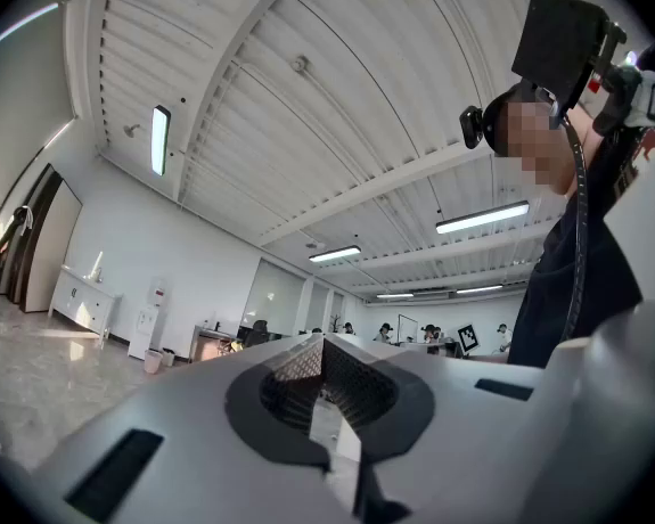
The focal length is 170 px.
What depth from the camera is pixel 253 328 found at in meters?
2.465

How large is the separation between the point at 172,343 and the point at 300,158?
3768 millimetres

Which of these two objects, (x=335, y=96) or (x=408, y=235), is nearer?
(x=335, y=96)

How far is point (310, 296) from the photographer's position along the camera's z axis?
5128 millimetres

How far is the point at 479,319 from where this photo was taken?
358.8cm

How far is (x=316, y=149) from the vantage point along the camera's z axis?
169.4cm

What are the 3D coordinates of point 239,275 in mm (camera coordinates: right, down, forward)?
(-1966, 314, 3638)

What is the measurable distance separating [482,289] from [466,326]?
5152mm

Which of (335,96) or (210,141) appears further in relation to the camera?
(210,141)

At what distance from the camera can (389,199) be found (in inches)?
88.14

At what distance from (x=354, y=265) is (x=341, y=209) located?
2.241 m

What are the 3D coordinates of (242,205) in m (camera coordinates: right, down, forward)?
(-1.573, -1.026, 2.877)

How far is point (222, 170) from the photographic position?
2.105m

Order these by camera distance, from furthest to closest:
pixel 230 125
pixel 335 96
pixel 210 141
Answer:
pixel 210 141
pixel 230 125
pixel 335 96

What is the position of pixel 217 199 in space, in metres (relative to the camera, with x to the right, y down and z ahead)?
(-2.079, -1.147, 2.786)

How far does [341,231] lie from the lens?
10.431 ft

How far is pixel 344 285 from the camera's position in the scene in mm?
5558

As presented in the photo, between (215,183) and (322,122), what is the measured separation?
6.814 feet

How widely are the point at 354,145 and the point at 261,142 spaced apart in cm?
107.5

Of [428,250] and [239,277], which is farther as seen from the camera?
[239,277]

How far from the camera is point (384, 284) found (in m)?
5.215

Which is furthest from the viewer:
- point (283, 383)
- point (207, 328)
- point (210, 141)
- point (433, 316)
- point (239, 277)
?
point (433, 316)

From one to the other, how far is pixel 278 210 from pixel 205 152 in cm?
146.3
